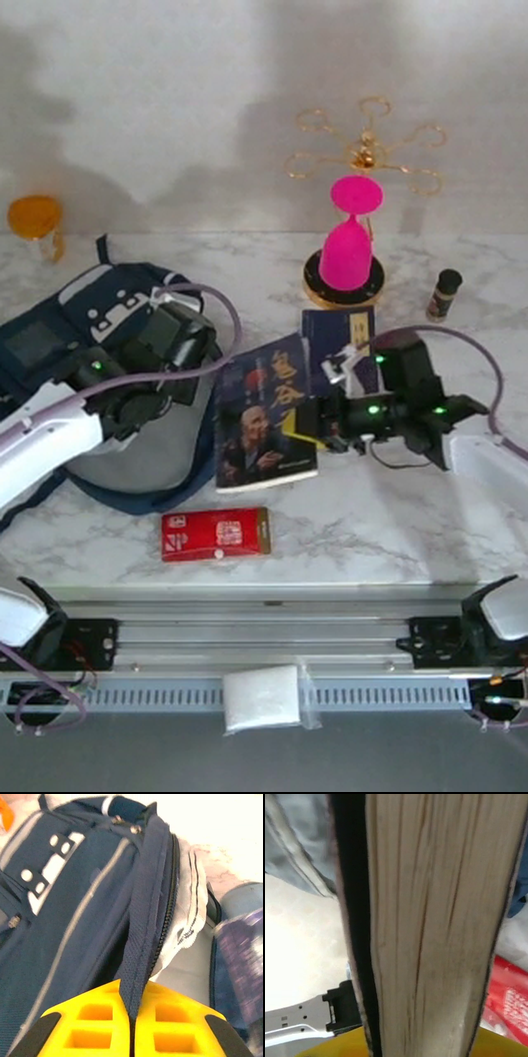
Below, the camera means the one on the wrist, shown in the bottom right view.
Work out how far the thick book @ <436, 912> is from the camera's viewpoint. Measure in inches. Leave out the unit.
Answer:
2.1
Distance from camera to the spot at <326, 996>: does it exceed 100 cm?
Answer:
no
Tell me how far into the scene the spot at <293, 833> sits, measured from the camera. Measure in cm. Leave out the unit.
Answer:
21.4
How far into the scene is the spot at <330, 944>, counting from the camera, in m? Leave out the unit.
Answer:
0.754
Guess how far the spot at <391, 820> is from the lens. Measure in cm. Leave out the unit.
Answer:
4.8
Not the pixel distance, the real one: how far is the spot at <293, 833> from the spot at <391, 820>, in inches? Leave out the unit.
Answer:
7.5
